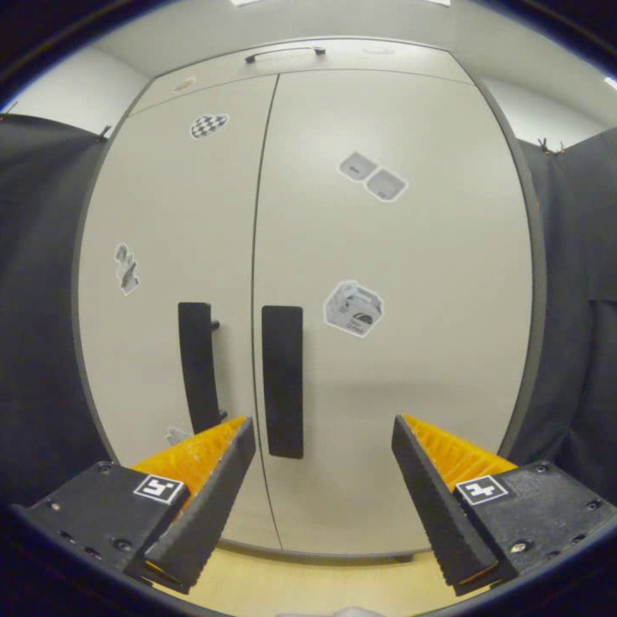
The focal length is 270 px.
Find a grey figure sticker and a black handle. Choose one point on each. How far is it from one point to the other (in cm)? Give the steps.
Grey figure sticker: at (351, 307), depth: about 22.2 cm
Black handle: at (283, 318), depth: about 20.3 cm
Offset across the image: about 5.4 cm
Depth offset = 22.2 - 20.3 = 1.9 cm
Straight-line distance = sqrt(offset across the image^2 + depth offset^2) = sqrt(5.4^2 + 1.9^2) = 5.7 cm
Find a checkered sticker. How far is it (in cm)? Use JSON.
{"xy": [206, 125], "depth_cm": 22.0}
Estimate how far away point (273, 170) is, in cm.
21.8
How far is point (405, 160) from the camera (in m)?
0.205
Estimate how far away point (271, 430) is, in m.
0.213
